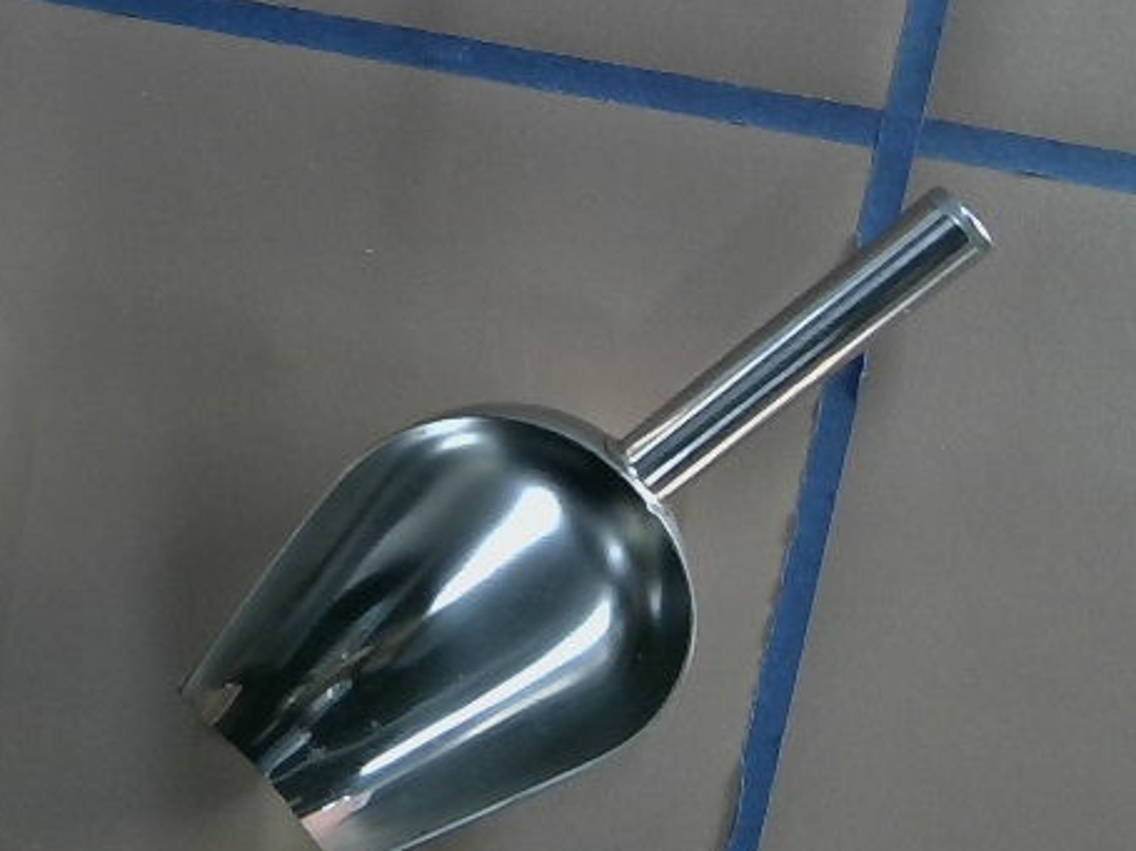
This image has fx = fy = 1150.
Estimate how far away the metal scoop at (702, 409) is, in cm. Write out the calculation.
Actual size ≈ 23.1 cm
Endpoints: (281, 792), (943, 192)
Size in the image = √((943 - 281)² + (792 - 192)²) = 893 px
Depth = focal length · actual size / size in the image = 1150 · 23.1 / 893 = 29.7 cm
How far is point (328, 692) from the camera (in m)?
0.307
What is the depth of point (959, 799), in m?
0.319
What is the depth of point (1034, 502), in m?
0.310
